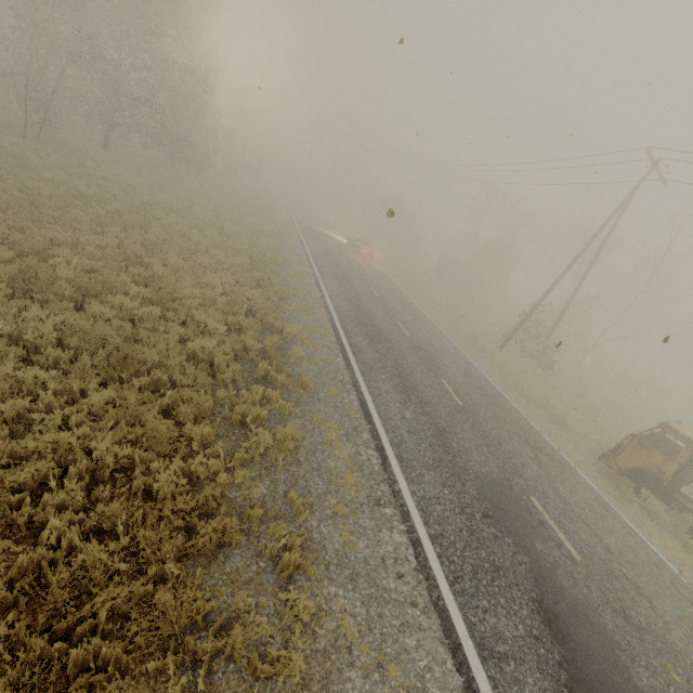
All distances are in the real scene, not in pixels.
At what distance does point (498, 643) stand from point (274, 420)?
514cm

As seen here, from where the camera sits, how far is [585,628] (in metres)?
5.63

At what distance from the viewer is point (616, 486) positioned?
11.5 metres

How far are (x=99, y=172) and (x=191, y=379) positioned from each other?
17177 mm

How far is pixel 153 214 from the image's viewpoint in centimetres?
1575

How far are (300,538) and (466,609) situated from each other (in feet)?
8.93

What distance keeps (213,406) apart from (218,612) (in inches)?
149

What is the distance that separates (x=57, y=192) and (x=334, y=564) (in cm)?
1581

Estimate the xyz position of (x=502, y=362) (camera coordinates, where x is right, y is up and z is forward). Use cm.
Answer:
(854, -86, 1891)

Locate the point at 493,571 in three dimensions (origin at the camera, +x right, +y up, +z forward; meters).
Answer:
(2.52, -3.85, 5.94)

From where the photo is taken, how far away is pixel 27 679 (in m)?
2.91

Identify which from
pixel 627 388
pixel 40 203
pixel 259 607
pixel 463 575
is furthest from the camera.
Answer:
pixel 627 388

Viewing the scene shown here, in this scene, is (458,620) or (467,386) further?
(467,386)

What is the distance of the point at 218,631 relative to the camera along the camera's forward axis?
154 inches

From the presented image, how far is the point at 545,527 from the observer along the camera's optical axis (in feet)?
24.6

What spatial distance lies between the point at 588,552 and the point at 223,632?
7585 millimetres

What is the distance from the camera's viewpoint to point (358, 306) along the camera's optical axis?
16.4 metres

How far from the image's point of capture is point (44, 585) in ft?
12.3

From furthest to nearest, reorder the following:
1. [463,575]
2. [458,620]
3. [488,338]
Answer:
1. [488,338]
2. [463,575]
3. [458,620]

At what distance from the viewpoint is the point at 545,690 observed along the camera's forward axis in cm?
457

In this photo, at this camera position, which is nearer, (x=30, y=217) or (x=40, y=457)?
(x=40, y=457)

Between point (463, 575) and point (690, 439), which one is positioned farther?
point (690, 439)
